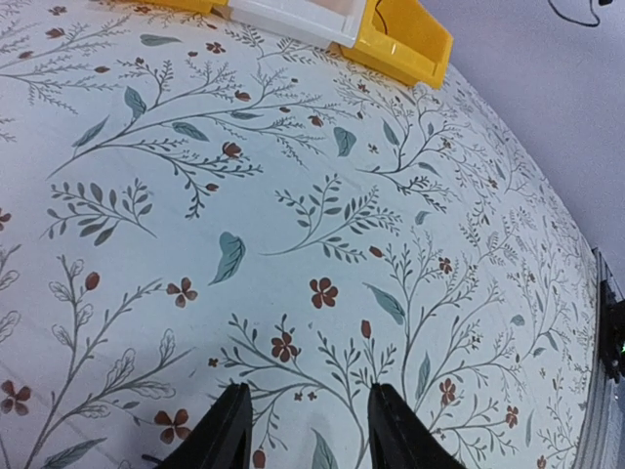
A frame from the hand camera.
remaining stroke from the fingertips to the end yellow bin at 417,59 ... 293 millimetres
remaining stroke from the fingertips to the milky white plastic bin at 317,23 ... 245 millimetres
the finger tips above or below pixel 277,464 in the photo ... above
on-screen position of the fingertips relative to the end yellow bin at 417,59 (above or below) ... below
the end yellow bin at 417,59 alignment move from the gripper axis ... right 112 millimetres, up 117 millimetres
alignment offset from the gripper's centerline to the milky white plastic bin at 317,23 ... right 6 millimetres, up 141 millimetres
